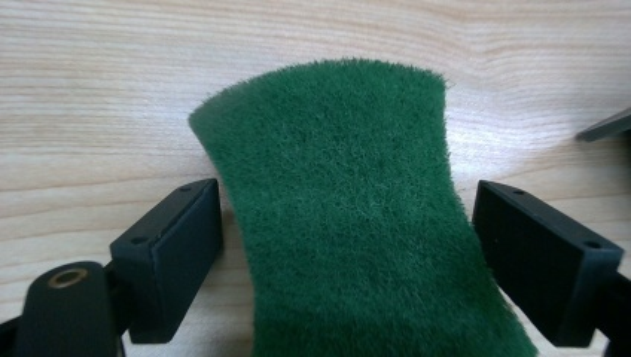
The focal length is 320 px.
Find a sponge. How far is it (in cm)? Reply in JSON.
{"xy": [320, 134], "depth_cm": 8.7}
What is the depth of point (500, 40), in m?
0.134
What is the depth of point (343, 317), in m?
0.077
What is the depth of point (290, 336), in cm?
7.6
